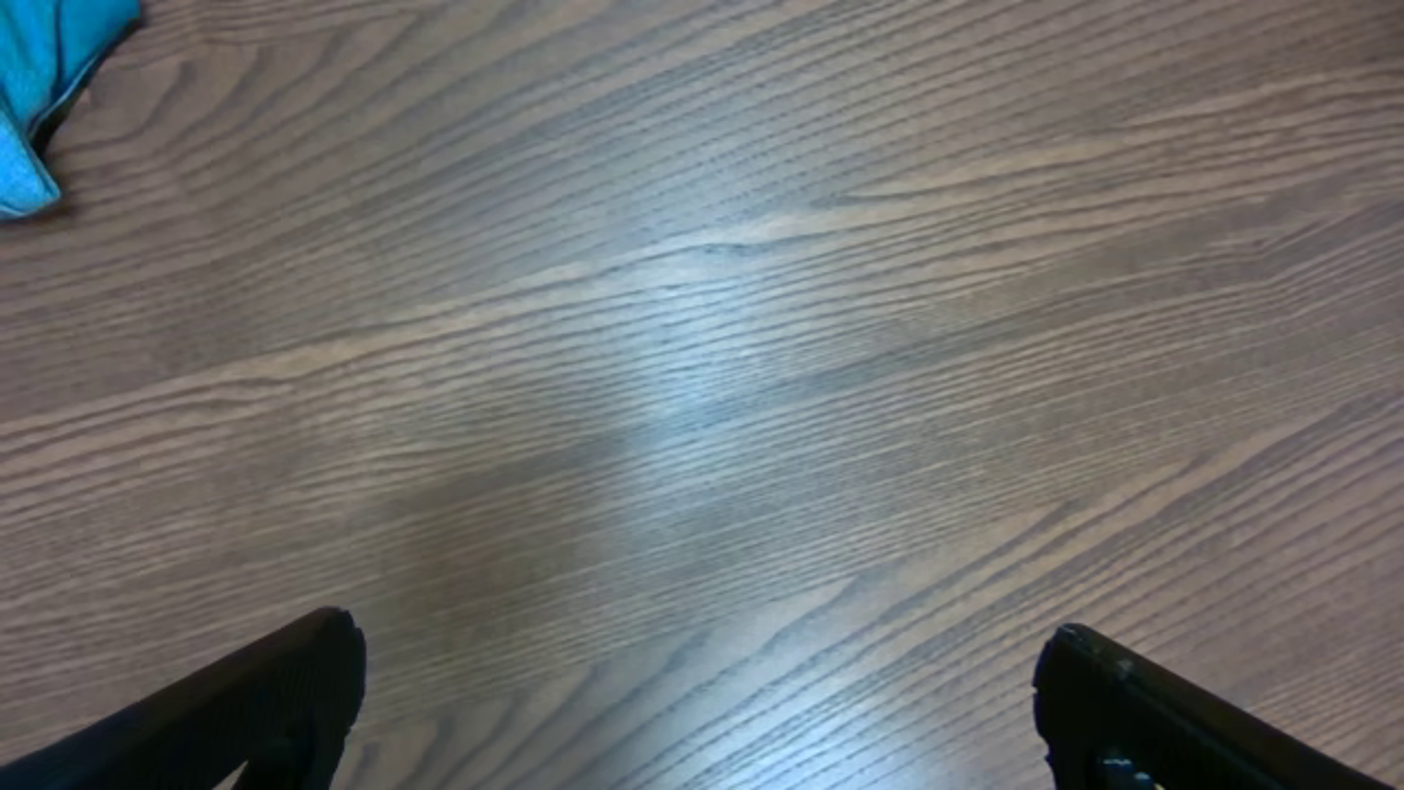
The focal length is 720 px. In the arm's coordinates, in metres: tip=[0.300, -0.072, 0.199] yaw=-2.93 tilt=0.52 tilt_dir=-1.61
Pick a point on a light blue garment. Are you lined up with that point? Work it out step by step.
Light blue garment: pixel (47, 80)
Where the gripper would land: (633, 498)
Error right in the image ~ -0.220 m
Error up in the image ~ 0.158 m
Image right, in the arm's axes = (cos(yaw), sin(yaw)) = (cos(-2.93), sin(-2.93)) = (-0.978, -0.210)
Image up, in the arm's axes = (-sin(yaw), cos(yaw)) = (0.210, -0.978)
Move = error right * image right + error up * image up = -0.220 * (-0.978, -0.210) + 0.158 * (0.210, -0.978) = (0.248, -0.108) m
Goal = tip + move = (0.300, -0.072) + (0.248, -0.108) = (0.548, -0.180) m
Distance to move = sqrt(0.248**2 + (-0.108)**2) = 0.270 m
Lined up (within 0.02 m)? 0.270 >= 0.02, so no
